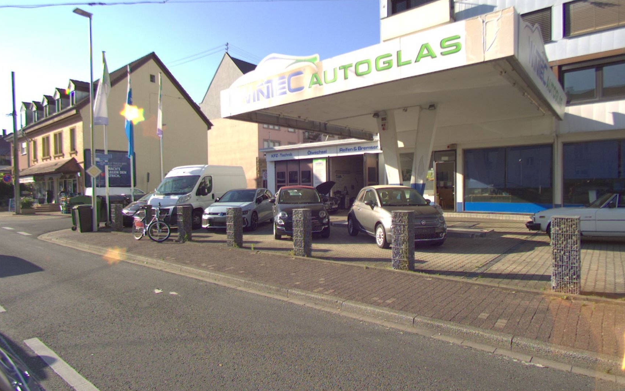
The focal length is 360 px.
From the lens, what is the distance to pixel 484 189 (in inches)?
632

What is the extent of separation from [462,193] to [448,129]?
9.40ft

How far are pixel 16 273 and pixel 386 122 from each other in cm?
1057

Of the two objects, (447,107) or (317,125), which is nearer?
(447,107)

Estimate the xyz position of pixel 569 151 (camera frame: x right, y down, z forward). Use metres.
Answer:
(9.84, -1.63, 14.11)

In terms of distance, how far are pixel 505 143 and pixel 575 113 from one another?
103 inches

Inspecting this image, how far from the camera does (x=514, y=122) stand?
14586mm

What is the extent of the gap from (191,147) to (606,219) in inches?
1263

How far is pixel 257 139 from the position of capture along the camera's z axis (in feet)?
134

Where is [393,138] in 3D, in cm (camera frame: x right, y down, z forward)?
(273, -188, 1233)

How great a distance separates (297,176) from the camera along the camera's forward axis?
1080 inches

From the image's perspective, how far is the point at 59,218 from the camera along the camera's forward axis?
957 inches

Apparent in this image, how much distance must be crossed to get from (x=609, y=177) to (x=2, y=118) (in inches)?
1431

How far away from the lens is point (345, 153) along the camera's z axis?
69.1ft

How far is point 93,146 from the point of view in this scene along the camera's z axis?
2751 cm

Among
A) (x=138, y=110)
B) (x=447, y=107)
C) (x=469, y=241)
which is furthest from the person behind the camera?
(x=138, y=110)

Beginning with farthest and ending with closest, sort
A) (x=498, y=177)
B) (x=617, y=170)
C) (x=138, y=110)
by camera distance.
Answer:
(x=138, y=110)
(x=498, y=177)
(x=617, y=170)

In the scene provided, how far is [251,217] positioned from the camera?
12292 mm

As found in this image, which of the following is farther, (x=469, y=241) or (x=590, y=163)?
(x=590, y=163)

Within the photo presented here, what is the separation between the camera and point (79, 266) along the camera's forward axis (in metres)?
7.91

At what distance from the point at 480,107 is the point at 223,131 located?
36.6m

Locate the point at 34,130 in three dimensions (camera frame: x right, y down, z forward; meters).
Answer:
(-25.57, -5.82, 32.93)

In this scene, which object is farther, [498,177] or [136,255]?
[498,177]
